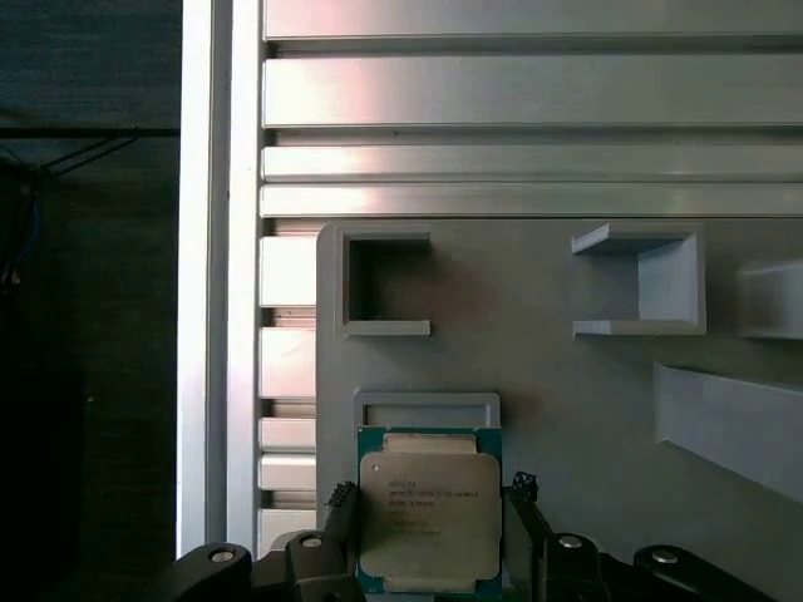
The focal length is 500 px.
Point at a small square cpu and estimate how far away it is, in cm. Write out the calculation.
Pixel: (430, 482)
Edges: (360, 510), (501, 513)
Apparent span = √((501 − 360)² + (513 − 510)²) = 141 px
True span ≈ 4.2 cm
Distance from the camera = focal length × true span ÷ apparent span = 500 × 4.2 ÷ 141 = 14.9 cm
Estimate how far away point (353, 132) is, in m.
0.220
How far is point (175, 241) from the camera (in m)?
1.075
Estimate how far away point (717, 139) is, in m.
0.213
